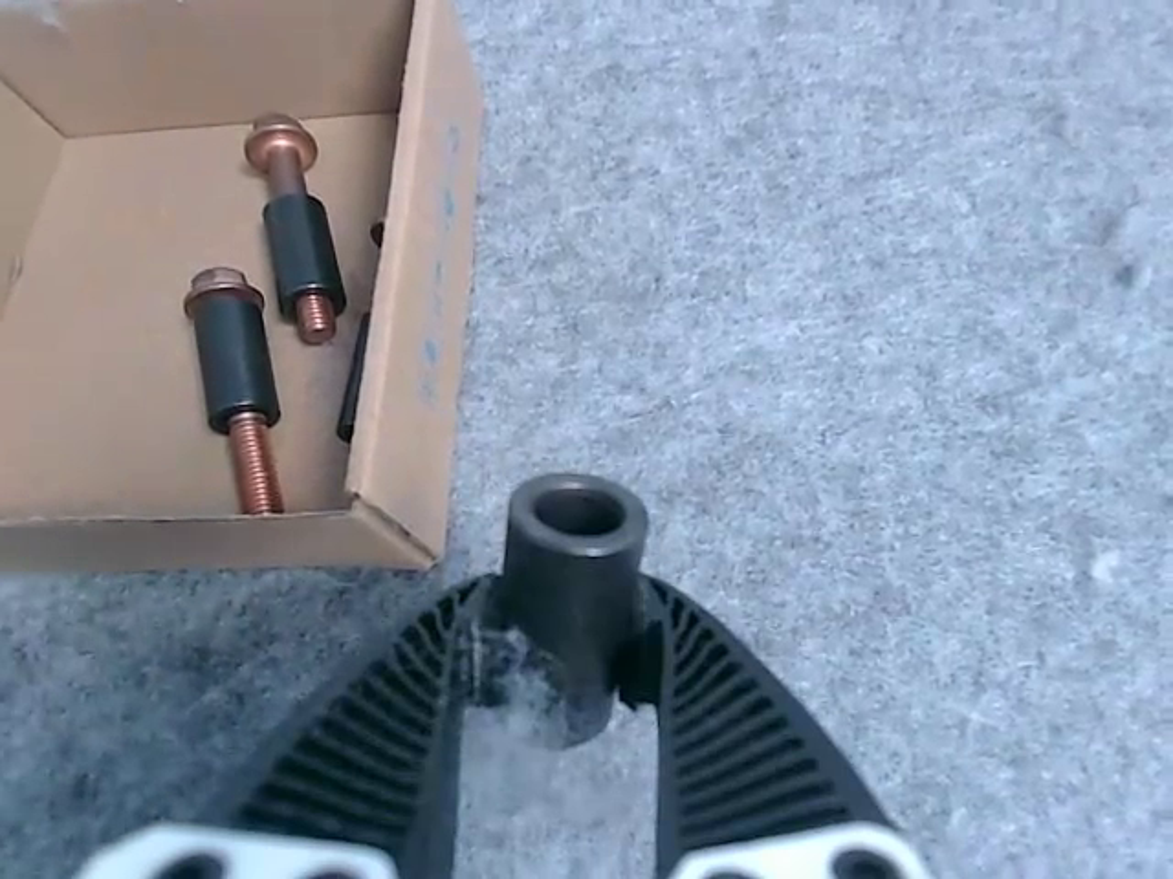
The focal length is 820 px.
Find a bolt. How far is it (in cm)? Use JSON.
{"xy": [222, 303], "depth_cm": 22.3}
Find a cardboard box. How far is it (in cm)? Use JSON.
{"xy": [132, 99], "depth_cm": 26.1}
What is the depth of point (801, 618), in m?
0.20
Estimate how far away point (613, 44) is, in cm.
27.0
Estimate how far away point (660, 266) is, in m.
0.24
